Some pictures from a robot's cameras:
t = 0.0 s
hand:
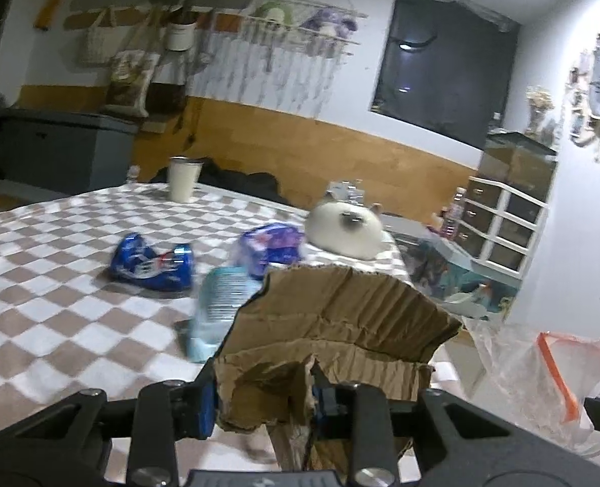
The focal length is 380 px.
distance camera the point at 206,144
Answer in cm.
180.4 centimeters.
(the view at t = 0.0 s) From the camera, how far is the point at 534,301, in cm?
112.6 centimeters or so.
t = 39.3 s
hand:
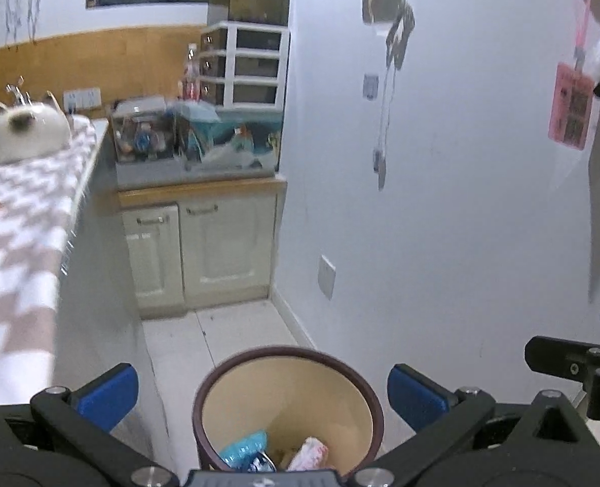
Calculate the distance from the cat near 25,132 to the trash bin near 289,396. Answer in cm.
They're about 66.7 centimeters apart.
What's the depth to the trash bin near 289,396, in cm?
The camera is 58.6 centimeters from the trash bin near 289,396.
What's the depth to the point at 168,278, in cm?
The depth is 128.0 centimeters.
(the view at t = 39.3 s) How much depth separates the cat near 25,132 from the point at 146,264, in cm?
The gap is 67.8 centimeters.
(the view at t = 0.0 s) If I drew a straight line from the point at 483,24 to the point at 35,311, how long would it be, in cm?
That's roughly 219.1 centimeters.
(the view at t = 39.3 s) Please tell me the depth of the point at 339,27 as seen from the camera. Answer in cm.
It's 86.9 centimeters away.
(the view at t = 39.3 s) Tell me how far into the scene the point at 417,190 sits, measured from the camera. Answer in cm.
Estimated at 72.5 centimeters.
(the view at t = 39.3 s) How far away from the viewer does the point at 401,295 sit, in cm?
Somewhere near 79.9 centimeters.
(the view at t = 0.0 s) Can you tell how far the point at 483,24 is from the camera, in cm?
159.5 centimeters.
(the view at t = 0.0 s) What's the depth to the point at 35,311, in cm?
29.5 centimeters.
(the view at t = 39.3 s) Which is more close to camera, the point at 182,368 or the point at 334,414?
The point at 334,414 is nearer.
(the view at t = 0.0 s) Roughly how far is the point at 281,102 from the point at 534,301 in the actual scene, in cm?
About 138.9 centimeters apart.
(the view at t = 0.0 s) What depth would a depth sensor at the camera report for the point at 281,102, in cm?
Looks like 174.2 centimeters.
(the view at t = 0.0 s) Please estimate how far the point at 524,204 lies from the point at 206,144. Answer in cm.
145.0 centimeters or so.
